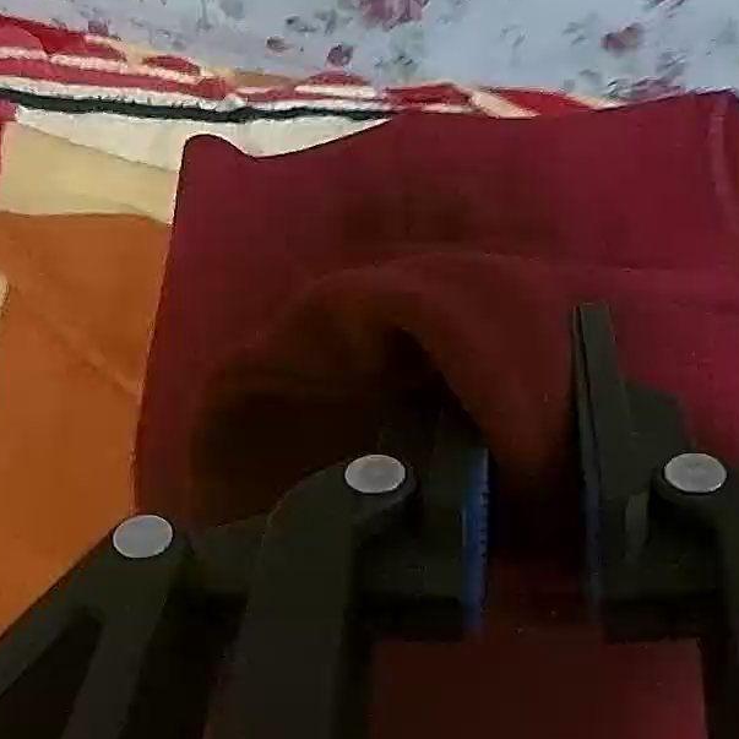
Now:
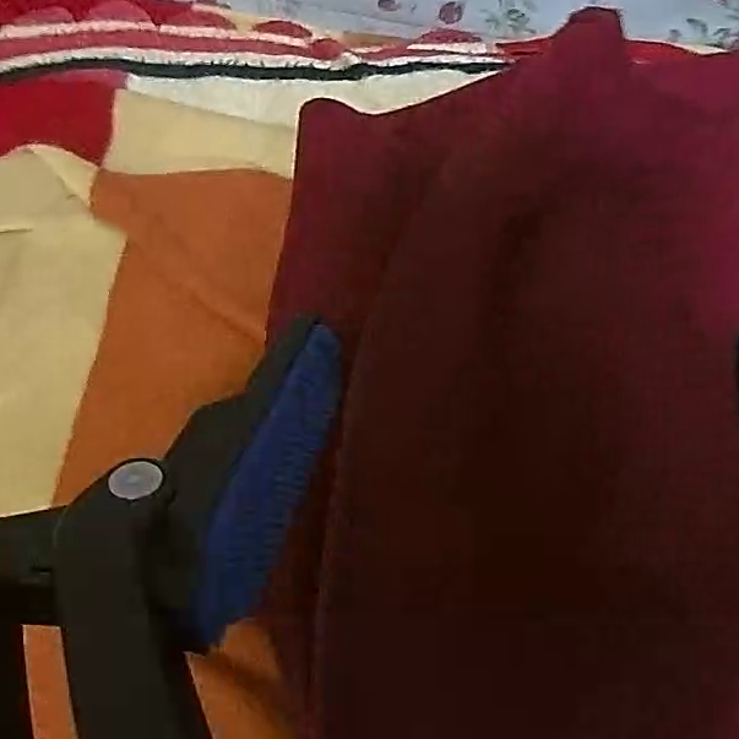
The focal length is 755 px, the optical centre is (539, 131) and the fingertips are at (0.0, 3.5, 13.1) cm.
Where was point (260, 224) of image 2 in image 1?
[137, 271]
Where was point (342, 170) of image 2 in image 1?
[222, 216]
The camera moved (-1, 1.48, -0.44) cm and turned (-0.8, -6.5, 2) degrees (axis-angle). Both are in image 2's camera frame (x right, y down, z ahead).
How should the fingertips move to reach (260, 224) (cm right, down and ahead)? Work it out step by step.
In image 1: (137, 271)
Lens distortion: too large to triangulate
Estimated depth ≈ 21.2 cm
Right of the camera ≈ -8.3 cm
Down from the camera ≈ 2.8 cm
Offset = (right, down, depth) - fingertips = (-8.3, 2.8, 21.2) - (0.0, 3.5, 13.1) = (-8.3, -0.7, 8.1) cm
Would closing now pinch that exact spot? no
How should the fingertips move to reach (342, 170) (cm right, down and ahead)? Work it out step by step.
In image 1: (222, 216)
Lens distortion: too large to triangulate
Estimated depth ≈ 20.3 cm
Right of the camera = (x - centre x) × depth / focal length = (342 - 539) × 20.3 / 755 = -5.3 cm
Down from the camera = (y - centre y) × depth / focal length = (170 - 131) × 20.3 / 755 = 1.0 cm
Offset = (right, down, depth) - fingertips = (-5.3, 1.0, 20.3) - (0.0, 3.5, 13.1) = (-5.3, -2.5, 7.2) cm
Would closing now pinch that exact spot? no
